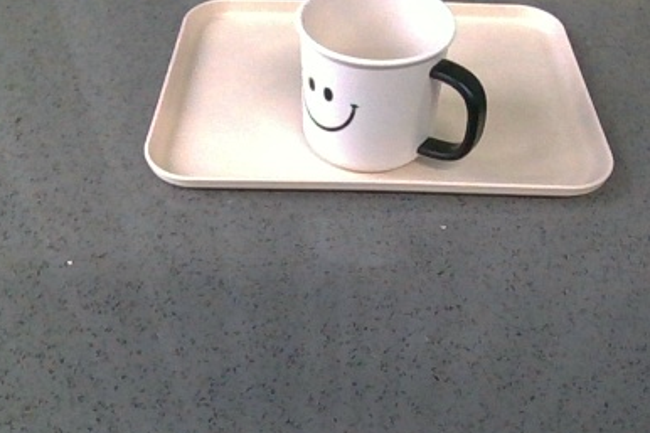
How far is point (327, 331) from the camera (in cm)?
36.2
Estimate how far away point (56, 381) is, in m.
0.34
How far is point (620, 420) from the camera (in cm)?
33.1
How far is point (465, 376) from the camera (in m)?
0.35
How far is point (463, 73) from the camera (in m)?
0.39
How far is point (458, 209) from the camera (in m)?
0.42
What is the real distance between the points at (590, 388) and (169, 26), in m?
0.44
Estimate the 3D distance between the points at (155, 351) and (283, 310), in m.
0.07
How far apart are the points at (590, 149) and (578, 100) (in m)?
0.05
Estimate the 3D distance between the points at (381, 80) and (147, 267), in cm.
17.6
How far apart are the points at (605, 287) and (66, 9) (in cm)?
49.4
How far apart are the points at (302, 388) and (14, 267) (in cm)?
19.0
